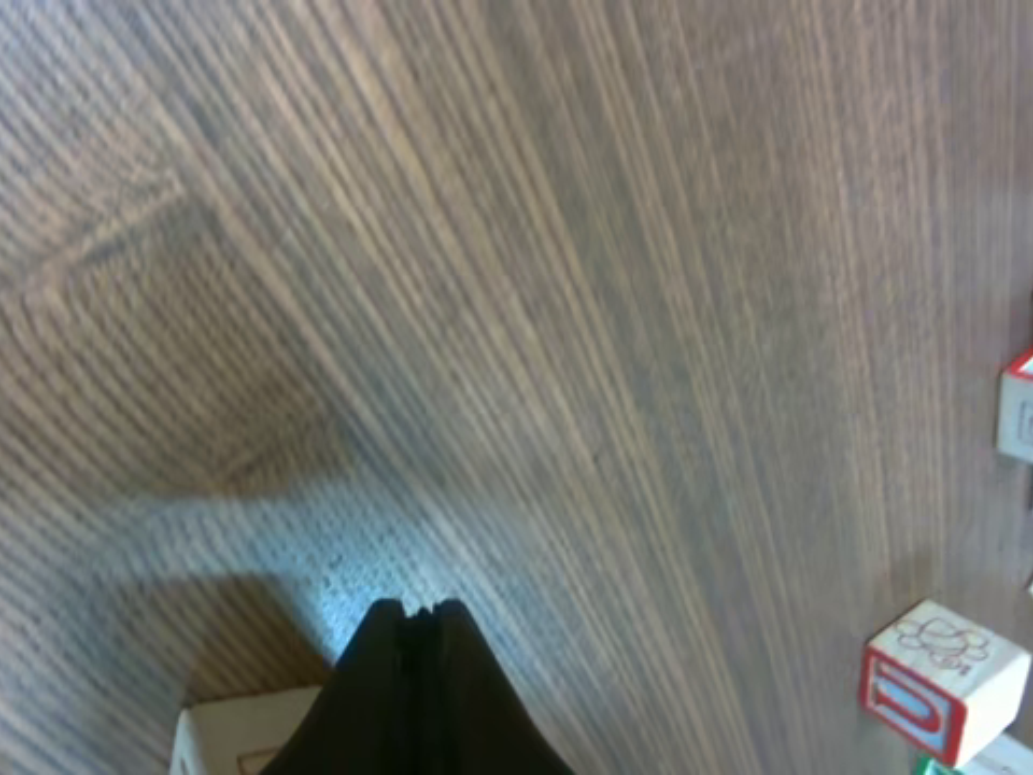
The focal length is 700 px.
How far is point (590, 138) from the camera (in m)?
0.11
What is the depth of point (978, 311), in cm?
18.4
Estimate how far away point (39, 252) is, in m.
0.08
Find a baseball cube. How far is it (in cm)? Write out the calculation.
Location: (945, 670)
Edges: (908, 737), (975, 624)
Apparent size = sqrt((975 - 908)^2 + (737 - 624)^2) = 131 px
Physical size ≈ 4.0 cm
Depth = focal length * physical size / apparent size = 700 * 4.0 / 131 = 21.4 cm
